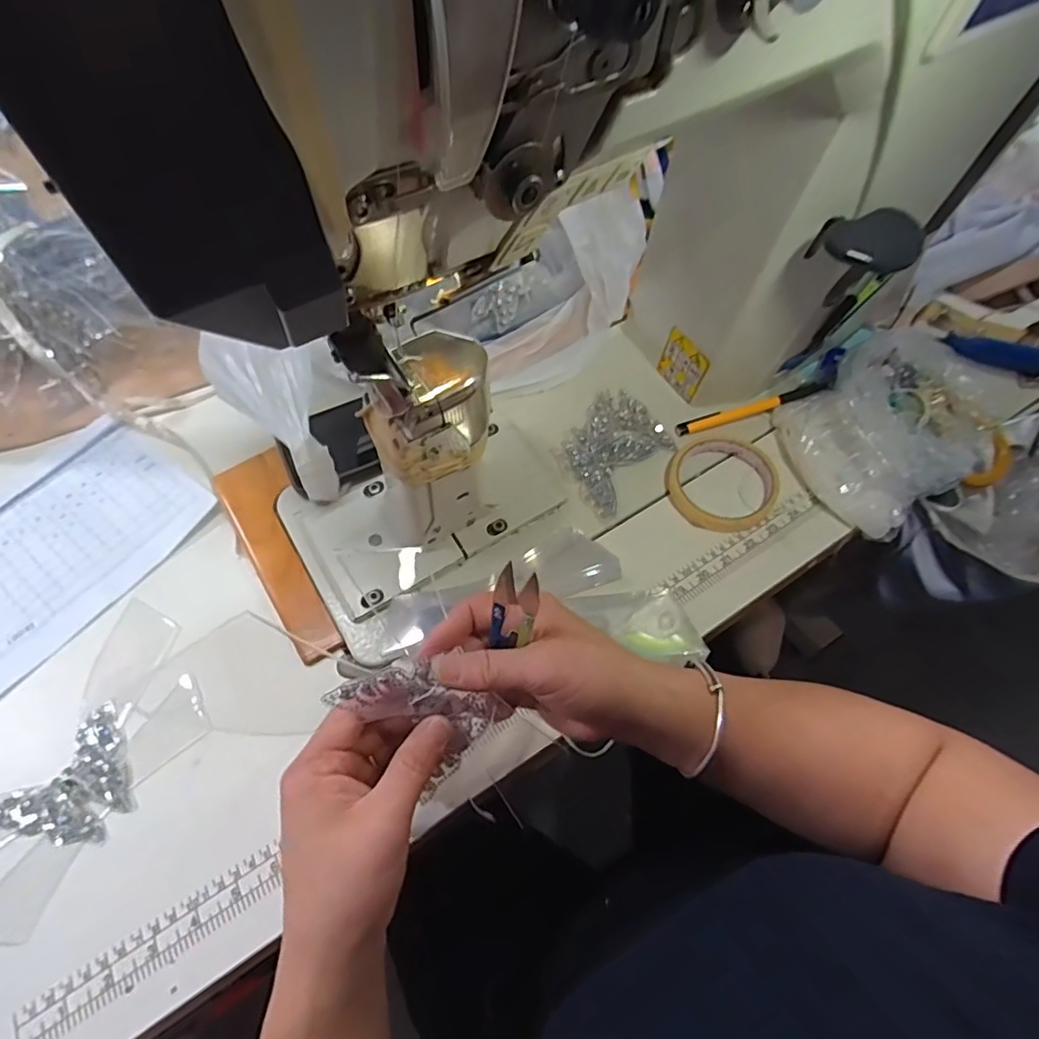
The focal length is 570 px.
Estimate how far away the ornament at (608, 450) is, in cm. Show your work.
Endpoints: (647, 407), (579, 485)
Physical span ≈ 9.3 cm
Span in pixels = √((647 - 579)² + (485 - 407)²) = 103 px
Distance = focal length · physical span / span in pixels = 570 · 9.3 / 103 = 51.5 cm
